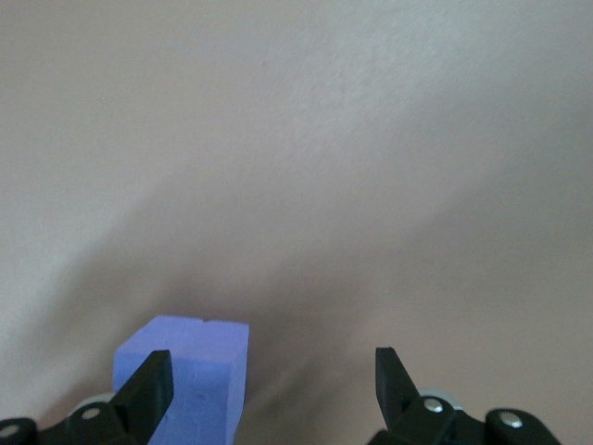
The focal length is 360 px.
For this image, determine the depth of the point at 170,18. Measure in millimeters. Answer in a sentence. The distance between the lens and the point at 170,18 is 221 mm.
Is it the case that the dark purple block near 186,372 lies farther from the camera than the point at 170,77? nope
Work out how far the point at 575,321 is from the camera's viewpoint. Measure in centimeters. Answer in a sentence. The z-distance from the camera to the point at 575,321 is 23.7 cm.
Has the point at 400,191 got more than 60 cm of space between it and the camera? nope
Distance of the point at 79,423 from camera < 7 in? yep
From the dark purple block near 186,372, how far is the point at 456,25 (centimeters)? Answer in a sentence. The distance from the dark purple block near 186,372 to the point at 456,25 is 25.5 cm.
